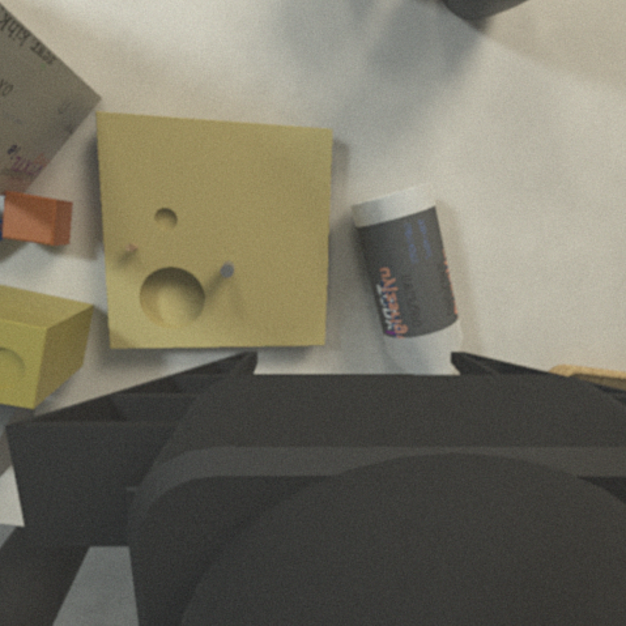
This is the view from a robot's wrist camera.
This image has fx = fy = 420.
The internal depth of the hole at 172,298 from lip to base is 14mm.
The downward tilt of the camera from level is 75 degrees.
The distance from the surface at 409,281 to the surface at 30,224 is 240mm.
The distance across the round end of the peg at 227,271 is 8mm.
